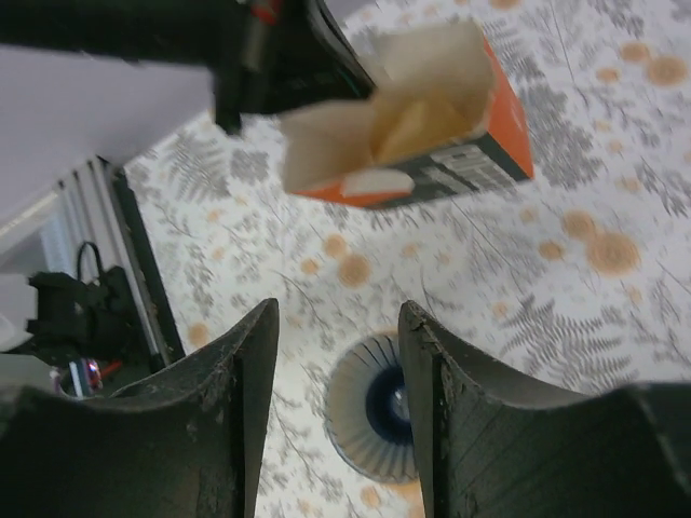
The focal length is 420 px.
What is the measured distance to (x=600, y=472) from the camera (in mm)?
40

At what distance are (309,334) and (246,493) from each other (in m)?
0.39

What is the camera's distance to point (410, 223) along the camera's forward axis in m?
0.49

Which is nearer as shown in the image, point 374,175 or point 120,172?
point 374,175

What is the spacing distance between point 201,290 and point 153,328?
0.265 feet

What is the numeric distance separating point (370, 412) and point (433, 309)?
0.15 metres

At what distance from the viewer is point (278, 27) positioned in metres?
0.18

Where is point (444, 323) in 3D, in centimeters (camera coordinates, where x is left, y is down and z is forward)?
(-10.5, 6.5, 44.2)

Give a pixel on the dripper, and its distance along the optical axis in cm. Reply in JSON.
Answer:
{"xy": [378, 414], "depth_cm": 33.6}

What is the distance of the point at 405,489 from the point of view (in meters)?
0.40

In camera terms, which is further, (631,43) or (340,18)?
(340,18)

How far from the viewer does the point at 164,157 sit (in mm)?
636

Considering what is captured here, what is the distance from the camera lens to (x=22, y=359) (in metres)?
0.59

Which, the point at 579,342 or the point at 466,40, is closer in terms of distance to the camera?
the point at 466,40

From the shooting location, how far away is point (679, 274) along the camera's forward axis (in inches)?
15.46

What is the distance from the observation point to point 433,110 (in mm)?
246

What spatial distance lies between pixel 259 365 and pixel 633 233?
438 mm

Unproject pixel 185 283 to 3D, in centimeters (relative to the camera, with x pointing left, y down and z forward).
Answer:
(20.7, 3.0, 55.2)
